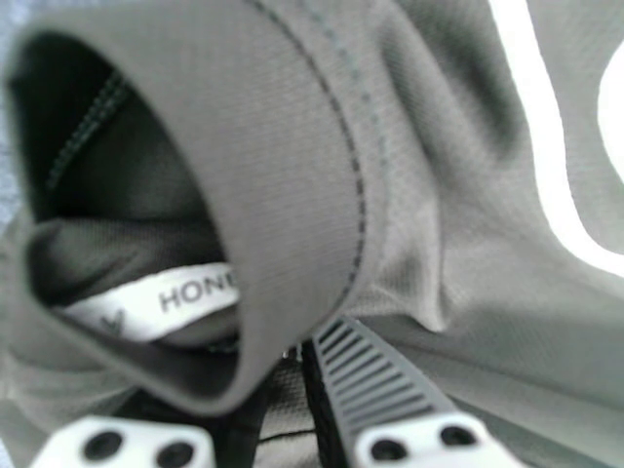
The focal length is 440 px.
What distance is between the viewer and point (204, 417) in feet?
0.27

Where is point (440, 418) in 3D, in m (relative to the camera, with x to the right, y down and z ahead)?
(0.023, 0.032, 0.077)

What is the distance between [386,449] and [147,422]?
0.04 meters

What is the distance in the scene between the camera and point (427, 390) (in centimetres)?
8.6

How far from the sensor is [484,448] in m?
0.07

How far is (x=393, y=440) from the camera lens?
0.07m

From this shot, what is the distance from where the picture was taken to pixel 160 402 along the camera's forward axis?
8.3 cm

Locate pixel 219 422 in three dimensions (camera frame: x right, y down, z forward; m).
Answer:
(-0.017, 0.035, 0.082)

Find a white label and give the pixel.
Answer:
(157,297)

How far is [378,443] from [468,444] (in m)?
0.01

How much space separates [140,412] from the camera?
8.0cm

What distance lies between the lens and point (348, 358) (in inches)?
3.83

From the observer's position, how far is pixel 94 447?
0.07m
